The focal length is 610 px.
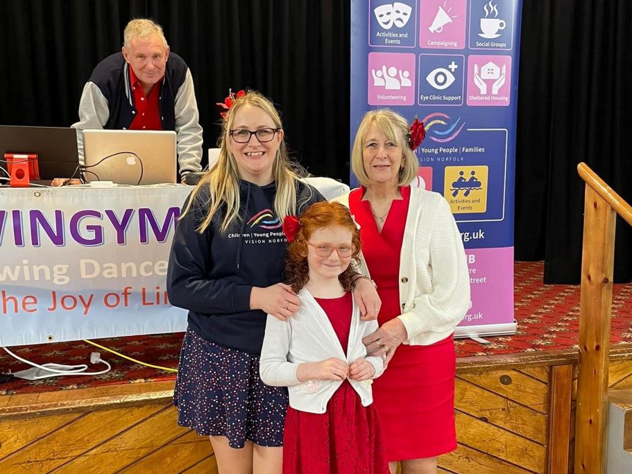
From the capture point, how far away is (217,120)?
4.93 meters

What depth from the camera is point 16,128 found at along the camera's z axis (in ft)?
9.05

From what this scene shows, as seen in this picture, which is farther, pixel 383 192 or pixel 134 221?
pixel 134 221

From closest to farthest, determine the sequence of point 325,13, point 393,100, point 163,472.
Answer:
point 163,472
point 393,100
point 325,13

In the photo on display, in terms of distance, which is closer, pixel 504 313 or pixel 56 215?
pixel 56 215

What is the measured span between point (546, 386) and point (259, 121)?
2.15m

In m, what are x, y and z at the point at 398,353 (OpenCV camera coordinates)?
(0.28, 0.40, 2.09)

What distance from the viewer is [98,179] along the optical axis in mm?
2928

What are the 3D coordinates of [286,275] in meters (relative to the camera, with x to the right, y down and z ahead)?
(-0.09, 0.11, 1.82)

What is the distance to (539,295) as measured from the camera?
477 centimetres

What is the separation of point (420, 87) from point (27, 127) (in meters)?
1.95

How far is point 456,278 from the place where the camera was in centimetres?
203

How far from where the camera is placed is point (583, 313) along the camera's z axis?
2.96 meters

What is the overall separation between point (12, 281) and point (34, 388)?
18.9 inches

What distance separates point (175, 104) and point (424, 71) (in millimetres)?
1491

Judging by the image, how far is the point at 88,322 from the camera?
273cm

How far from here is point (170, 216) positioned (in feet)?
9.15

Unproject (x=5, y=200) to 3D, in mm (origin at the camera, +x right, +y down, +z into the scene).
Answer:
(-1319, -156, 2578)

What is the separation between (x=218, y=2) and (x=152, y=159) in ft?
7.78

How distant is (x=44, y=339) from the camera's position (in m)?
2.68

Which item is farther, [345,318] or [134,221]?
[134,221]

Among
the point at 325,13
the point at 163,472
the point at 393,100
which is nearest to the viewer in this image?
the point at 163,472

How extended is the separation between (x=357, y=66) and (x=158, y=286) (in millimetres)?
1479
